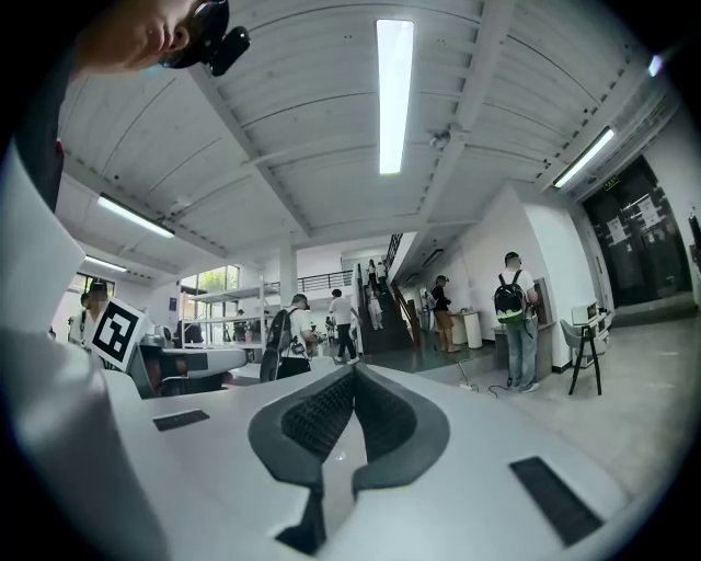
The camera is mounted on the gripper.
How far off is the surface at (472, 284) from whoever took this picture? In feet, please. 11.6
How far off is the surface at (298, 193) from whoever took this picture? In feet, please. 7.0
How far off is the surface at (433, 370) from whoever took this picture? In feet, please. 7.9
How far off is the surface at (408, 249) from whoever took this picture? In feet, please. 13.4
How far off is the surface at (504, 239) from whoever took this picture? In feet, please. 7.6
